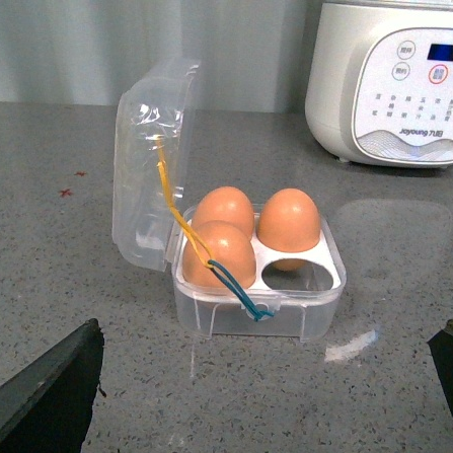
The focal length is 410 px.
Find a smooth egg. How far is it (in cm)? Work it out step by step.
Location: (228, 205)
Edges: (199, 204), (253, 215)
Size in the image = √((253 - 199)² + (215 - 204)²) = 55 px
Physical size ≈ 3.6 cm
Depth = focal length · physical size / size in the image = 410 · 3.6 / 55 = 26.8 cm
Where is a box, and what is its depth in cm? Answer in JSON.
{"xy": [156, 108], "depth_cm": 16.3}
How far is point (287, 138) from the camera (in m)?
0.569
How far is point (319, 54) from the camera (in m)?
0.472
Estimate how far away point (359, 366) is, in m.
0.222
